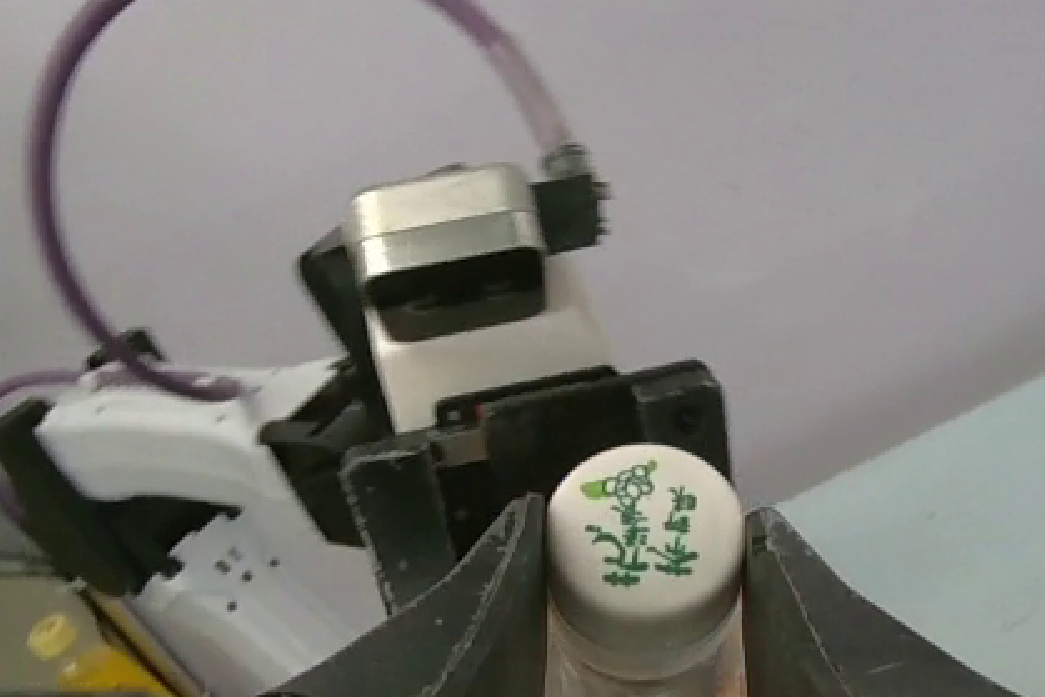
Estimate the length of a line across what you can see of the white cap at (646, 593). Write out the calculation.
Actual size ≈ 3.3 cm
Edge pixels: (646, 445), (646, 675)
Apparent size = 675 - 445 = 230 px
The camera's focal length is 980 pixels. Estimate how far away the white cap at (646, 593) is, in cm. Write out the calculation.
Depth = focal length · actual size / apparent size = 980 · 3.3 / 230 = 14.1 cm
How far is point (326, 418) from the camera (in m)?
0.375
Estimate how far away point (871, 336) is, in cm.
92.8
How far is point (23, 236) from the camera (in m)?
0.687
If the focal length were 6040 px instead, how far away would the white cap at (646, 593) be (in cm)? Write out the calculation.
Depth = focal length · actual size / apparent size = 6040 · 3.3 / 230 = 86.7 cm
